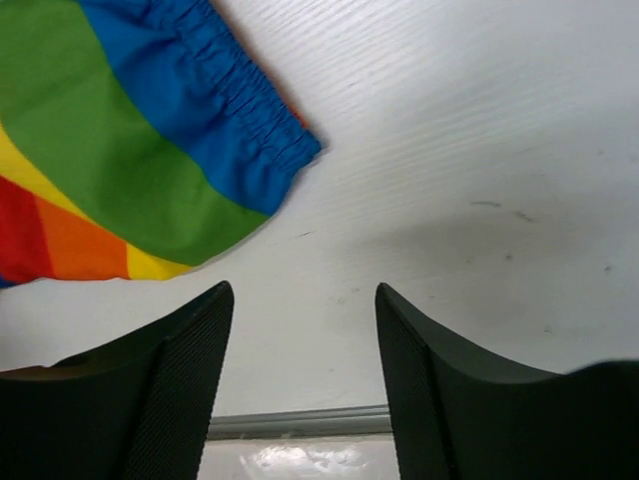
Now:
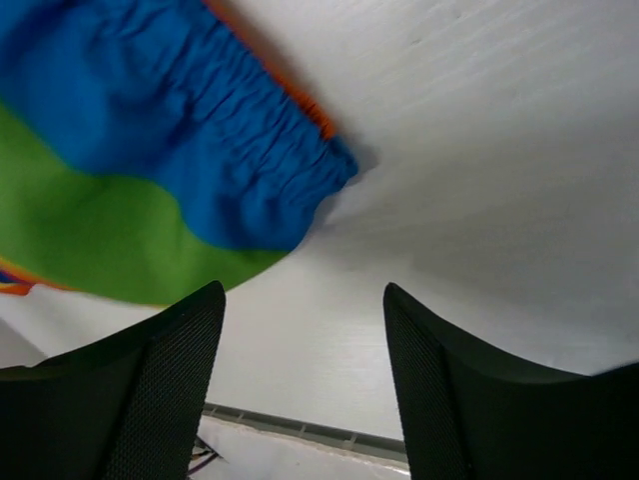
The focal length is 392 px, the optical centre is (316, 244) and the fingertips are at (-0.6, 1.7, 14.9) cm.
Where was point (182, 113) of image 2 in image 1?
[219, 109]
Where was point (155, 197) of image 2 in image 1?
[186, 166]
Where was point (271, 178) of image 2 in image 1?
[269, 151]
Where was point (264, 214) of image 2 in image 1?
[260, 176]
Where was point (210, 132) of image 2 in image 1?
[235, 121]
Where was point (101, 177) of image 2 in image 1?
[164, 140]
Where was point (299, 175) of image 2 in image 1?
[287, 149]
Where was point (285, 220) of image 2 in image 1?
[272, 184]
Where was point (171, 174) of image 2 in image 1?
[200, 151]
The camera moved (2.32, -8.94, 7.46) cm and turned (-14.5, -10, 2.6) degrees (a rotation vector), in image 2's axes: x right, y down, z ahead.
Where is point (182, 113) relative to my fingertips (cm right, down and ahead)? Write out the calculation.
In image 1: (219, 109)
Lens distortion: small
Corrected for the turn = (219, 109) rotated by (14.5, 10, -2.6) degrees = (273, -5)
Shift in y = -5 - 113 = -118 px
Pixels from centre = -5 - 244 = -249 px
Depth = (focal length * move down - pixels from centre * move ahead) / shift = (392 * (-8.94) - (-249) * 7.46) / (-118) = (-3504.48 - (-1857.54)) / (-118) = -1646.94 / (-118) = 14.0 cm
Right of the camera = (x - centre x) * depth / focal length = (182 - 316) * 14.0 / 392 = -4.8 cm
Down from the camera = (y - centre y) * depth / focal length = (113 - 244) * 14.0 / 392 = -4.7 cm
From the fingertips = (right, down, depth) - fingertips = (-4.8, -4.7, 14.0) - (-0.6, 1.7, 14.9) = (-4.2, -6.4, -0.9) cm
Between the fingers? no
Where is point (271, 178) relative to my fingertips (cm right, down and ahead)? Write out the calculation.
In image 1: (269, 151)
Lens distortion: small
Corrected for the turn = (269, 151) rotated by (14.5, 10, -2.6) degrees = (330, 39)
Shift in y = 39 - 178 = -139 px
Pixels from centre = 39 - 244 = -205 px
Depth = (focal length * move down - pixels from centre * move ahead) / shift = (392 * (-8.94) - (-205) * 7.46) / (-139) = (-3504.48 - (-1529.3)) / (-139) = -1975.18 / (-139) = 14.2 cm
Right of the camera = (x - centre x) * depth / focal length = (271 - 316) * 14.2 / 392 = -1.6 cm
Down from the camera = (y - centre y) * depth / focal length = (178 - 244) * 14.2 / 392 = -2.4 cm
From the fingertips = (right, down, depth) - fingertips = (-1.6, -2.4, 14.2) - (-0.6, 1.7, 14.9) = (-1.0, -4.1, -0.7) cm
Between the fingers? no
